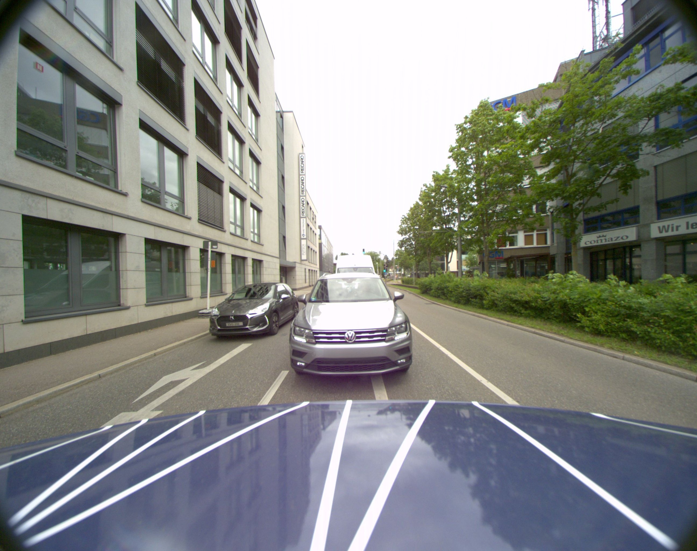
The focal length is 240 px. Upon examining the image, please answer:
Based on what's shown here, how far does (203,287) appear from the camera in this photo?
1057 cm

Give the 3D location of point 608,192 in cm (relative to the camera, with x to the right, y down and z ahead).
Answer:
(1537, -508, 1452)

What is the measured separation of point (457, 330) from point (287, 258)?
23382 mm

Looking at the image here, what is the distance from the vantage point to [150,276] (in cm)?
780

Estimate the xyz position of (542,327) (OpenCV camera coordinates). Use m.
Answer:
(5.57, 1.42, 7.06)

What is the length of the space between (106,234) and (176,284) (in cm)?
326

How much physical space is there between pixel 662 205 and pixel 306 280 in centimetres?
3136

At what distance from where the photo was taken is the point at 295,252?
2820 cm

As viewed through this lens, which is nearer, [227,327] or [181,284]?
[227,327]

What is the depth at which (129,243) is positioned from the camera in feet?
22.4

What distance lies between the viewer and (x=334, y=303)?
5694 millimetres

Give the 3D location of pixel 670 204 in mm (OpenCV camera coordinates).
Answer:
(15479, -3561, 11802)

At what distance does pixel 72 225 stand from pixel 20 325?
7.29ft

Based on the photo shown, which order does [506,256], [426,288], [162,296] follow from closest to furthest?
[162,296] < [426,288] < [506,256]

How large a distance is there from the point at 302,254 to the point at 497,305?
24.9m

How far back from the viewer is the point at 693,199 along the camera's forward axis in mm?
11008

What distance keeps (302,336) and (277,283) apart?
17939mm

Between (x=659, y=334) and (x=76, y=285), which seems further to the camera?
(x=76, y=285)

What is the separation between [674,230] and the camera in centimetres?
1142

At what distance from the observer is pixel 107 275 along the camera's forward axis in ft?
21.6

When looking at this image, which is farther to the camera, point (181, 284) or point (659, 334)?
point (181, 284)

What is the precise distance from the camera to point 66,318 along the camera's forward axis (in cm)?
544

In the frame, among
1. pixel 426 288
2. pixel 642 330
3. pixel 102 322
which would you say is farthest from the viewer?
pixel 426 288
